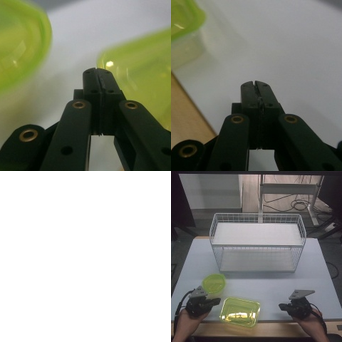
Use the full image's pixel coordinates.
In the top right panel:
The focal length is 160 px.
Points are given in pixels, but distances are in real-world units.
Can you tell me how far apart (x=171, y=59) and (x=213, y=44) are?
0.190ft

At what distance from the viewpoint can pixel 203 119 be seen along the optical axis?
170 millimetres

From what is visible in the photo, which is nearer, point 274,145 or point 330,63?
point 274,145

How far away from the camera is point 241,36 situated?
0.198 metres

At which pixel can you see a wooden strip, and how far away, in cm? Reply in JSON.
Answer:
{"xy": [172, 110], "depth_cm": 17.8}

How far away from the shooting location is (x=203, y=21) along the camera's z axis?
5.69 inches

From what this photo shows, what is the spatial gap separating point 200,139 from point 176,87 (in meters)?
0.078

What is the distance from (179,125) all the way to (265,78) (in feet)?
0.364

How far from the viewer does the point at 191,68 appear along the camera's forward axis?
7.17 inches

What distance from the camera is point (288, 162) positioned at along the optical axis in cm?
6.5

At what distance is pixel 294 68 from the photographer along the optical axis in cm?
17.2

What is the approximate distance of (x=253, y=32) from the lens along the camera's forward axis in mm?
200

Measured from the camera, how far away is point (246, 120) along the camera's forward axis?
7.1 centimetres

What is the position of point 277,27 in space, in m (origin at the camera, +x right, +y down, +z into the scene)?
(0.026, -0.074, 0.201)

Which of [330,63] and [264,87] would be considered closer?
[264,87]

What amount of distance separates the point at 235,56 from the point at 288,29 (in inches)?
2.93

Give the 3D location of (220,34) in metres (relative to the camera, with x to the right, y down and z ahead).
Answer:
(-0.048, -0.068, 0.203)

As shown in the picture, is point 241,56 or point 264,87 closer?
point 264,87
